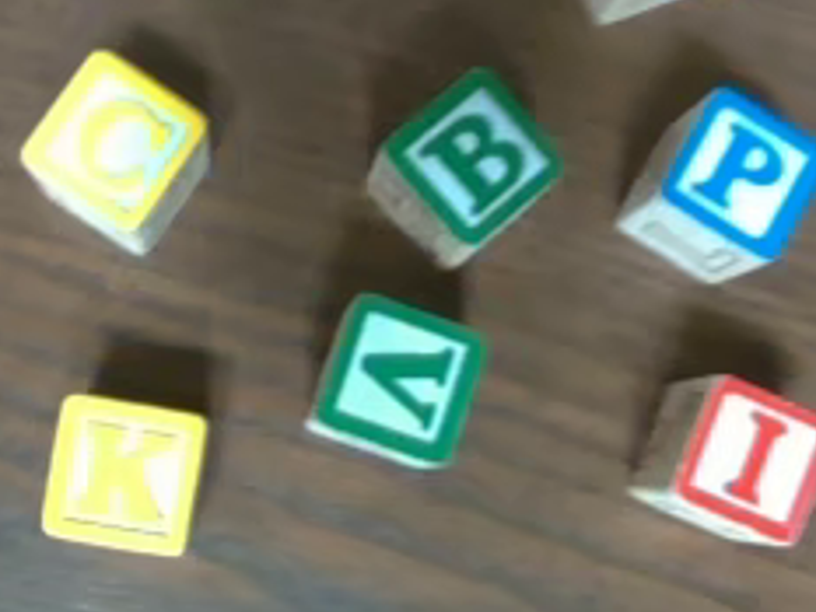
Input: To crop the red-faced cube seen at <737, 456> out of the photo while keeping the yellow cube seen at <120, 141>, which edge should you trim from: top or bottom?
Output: bottom
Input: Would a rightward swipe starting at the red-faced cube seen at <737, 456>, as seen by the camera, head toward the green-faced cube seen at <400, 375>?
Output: no
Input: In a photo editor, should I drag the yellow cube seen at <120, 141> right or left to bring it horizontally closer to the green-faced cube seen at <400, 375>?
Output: right
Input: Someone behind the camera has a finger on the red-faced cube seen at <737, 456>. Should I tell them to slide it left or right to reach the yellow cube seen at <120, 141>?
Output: left
